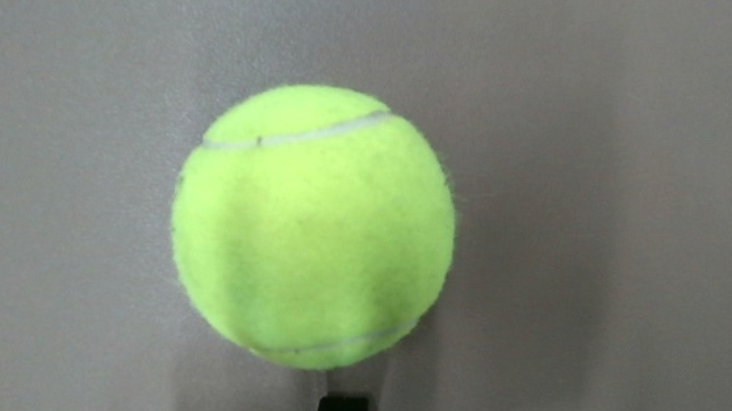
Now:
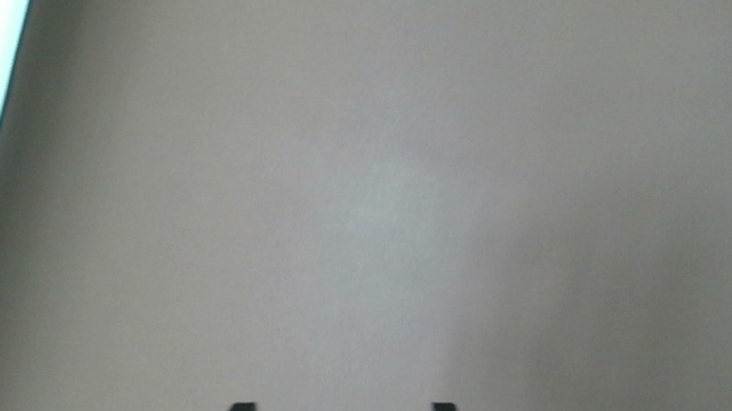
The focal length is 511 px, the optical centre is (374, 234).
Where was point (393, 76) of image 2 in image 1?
out of view
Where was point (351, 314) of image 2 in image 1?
[111, 274]
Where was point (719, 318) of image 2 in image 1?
out of view
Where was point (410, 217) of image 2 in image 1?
out of view
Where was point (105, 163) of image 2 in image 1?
out of view
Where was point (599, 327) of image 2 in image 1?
out of view
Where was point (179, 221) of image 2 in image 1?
out of view
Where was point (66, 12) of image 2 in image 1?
out of view
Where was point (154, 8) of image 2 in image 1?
out of view
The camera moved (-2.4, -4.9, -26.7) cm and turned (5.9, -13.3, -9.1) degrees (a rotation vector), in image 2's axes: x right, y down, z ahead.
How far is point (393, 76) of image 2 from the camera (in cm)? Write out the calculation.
Same point in image 1: out of view, so can't triangulate
Depth by eye: about 42.9 cm
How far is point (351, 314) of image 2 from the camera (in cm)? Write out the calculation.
Same point in image 1: (111, 274)
Lens distortion: small
Without the rotation = (111, 274) rotated by (-5.9, 13.3, 9.1) degrees = (239, 292)
Parallax in x = 239 - 351 = -112 px
Pixels from centre = 239 - 374 = -135 px
Depth = (focal length * move right - pixels from centre * move ahead) / parallax = (511 * (-2.4) - (-135) * (-26.7)) / (-112) = (-1226.4 - 3604.5) / (-112) = -4830.9 / (-112) = 43.1 cm
